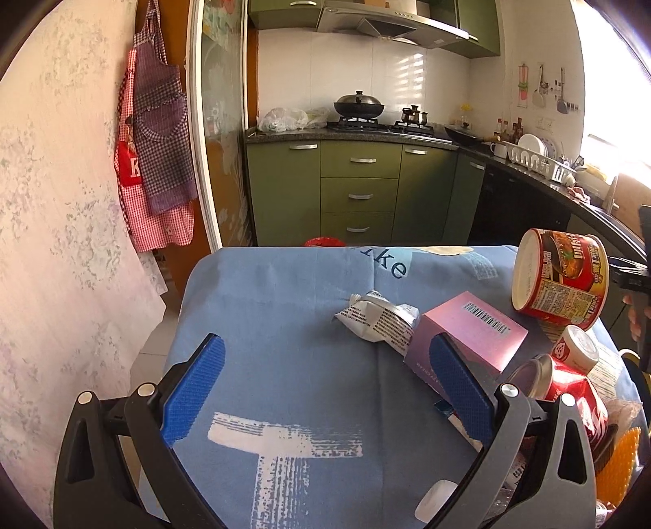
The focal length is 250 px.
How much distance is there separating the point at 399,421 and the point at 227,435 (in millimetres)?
134

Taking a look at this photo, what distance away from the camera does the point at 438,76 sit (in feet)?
4.501

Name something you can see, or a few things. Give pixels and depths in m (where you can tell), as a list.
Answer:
- crushed red can (570, 390)
- pink box (472, 330): 0.158 m
- crumpled white wrapper (378, 320): 0.221 m
- small white-capped bottle (577, 346)

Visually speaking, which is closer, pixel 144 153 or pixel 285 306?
pixel 285 306

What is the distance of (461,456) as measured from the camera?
12.9cm

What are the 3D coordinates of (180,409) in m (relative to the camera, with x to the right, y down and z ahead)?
(-0.049, 0.048, 0.066)

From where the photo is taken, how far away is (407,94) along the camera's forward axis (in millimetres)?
1467

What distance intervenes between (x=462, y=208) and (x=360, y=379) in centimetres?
148.6

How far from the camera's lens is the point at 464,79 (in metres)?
1.368

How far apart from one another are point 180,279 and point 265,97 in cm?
134.1

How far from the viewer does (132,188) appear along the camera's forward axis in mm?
638

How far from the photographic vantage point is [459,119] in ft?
5.150

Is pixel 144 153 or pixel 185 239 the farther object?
pixel 185 239

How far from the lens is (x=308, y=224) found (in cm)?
148.0

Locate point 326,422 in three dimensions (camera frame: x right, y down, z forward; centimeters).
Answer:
(0.3, 11.8, 16.5)

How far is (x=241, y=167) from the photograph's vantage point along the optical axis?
3.979 feet

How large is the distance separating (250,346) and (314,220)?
1297 millimetres

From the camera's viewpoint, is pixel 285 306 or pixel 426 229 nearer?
pixel 285 306
